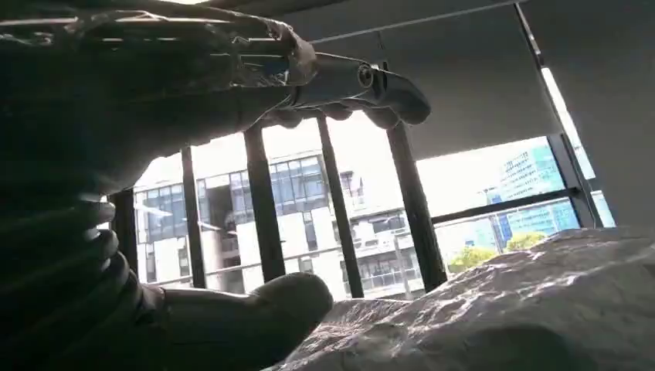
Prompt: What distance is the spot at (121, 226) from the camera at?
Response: approximately 8.0 feet

